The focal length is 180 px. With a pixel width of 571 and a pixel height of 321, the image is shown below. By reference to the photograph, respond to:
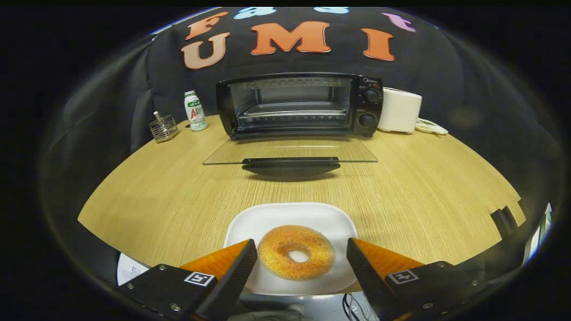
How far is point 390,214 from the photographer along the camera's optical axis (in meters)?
0.19

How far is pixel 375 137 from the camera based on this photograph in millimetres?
399

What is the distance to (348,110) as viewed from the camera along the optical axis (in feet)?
1.17

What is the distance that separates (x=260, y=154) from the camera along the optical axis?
0.36m

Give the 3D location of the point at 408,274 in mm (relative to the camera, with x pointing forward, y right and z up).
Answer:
(60, 66, -69)

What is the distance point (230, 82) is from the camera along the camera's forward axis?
0.34 m

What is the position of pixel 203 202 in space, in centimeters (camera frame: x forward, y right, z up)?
(25.1, -13.0, -7.1)

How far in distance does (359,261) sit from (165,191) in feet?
1.13

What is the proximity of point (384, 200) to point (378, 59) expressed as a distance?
0.81 metres

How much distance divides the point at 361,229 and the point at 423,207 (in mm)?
110

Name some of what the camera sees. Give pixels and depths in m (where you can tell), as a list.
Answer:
- golden bagel (296, 251)
- white appliance (400, 110): 0.372 m
- small white bottle (195, 110): 0.550 m
- white square plate (289, 218): 0.203 m
- black toaster oven (300, 105): 0.485 m
- wire holder (163, 127)

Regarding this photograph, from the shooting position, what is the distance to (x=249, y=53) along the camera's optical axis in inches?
28.48

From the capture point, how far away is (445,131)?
0.43 meters

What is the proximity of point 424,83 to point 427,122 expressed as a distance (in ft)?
1.34

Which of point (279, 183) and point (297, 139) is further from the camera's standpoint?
point (297, 139)

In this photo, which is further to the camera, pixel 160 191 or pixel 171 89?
pixel 171 89

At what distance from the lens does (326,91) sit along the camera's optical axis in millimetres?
490

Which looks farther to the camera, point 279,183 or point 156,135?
point 156,135
